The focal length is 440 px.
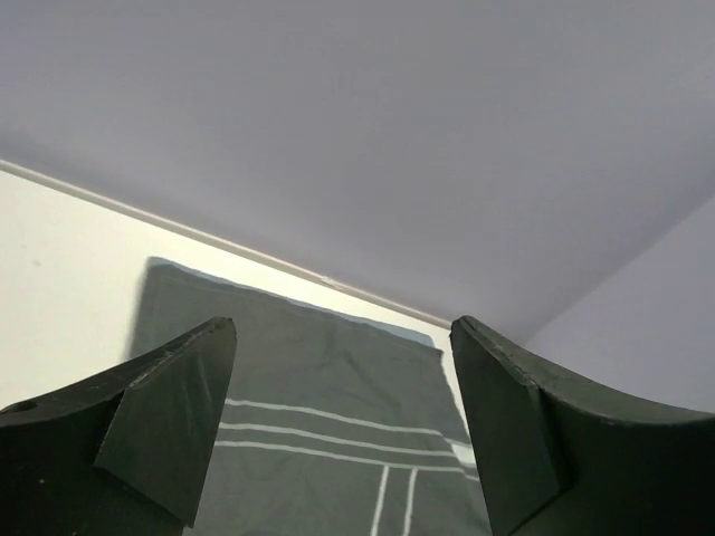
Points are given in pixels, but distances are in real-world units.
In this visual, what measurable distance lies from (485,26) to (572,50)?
0.452 feet

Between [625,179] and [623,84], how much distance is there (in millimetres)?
188

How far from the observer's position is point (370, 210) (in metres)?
0.730

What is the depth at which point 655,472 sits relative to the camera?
0.170 ft

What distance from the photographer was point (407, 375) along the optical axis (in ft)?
2.420

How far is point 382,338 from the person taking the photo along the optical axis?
30.07 inches

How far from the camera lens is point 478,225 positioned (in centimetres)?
78.9

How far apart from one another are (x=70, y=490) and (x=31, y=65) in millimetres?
626

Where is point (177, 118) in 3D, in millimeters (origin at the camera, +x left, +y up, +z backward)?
(244, 207, -577)

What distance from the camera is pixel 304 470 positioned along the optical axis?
500mm

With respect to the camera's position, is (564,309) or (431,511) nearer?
(431,511)

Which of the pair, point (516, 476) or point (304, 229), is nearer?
point (516, 476)

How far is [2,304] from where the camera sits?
1.437ft

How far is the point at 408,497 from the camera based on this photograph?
1.842ft

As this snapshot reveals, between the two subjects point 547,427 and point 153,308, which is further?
point 153,308

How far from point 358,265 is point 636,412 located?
2.451 ft

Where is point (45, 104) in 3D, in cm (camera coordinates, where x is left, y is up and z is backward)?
(39.4, 21.2, -53.9)
